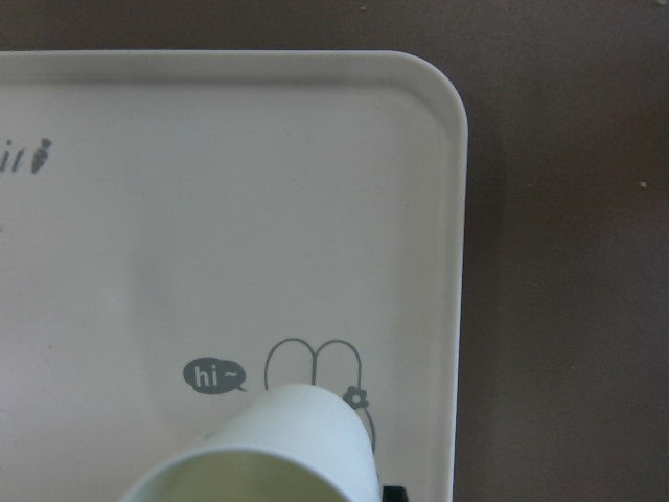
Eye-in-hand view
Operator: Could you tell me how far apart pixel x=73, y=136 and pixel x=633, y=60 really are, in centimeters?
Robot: 25.0 cm
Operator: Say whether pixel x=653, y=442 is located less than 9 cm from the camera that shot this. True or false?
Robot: false
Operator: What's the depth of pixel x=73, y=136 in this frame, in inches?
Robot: 8.9 in
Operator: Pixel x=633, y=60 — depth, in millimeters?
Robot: 201 mm
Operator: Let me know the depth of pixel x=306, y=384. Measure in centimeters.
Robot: 21.0 cm
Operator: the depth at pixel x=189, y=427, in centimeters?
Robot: 21.5 cm
